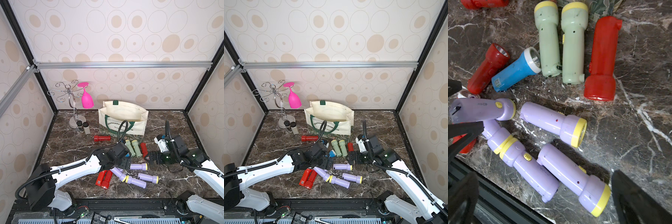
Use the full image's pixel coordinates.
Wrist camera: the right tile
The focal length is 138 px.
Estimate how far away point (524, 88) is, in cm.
30.3
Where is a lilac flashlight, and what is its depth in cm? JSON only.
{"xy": [482, 109], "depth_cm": 23.3}
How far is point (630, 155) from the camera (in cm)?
21.8
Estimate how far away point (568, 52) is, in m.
0.231
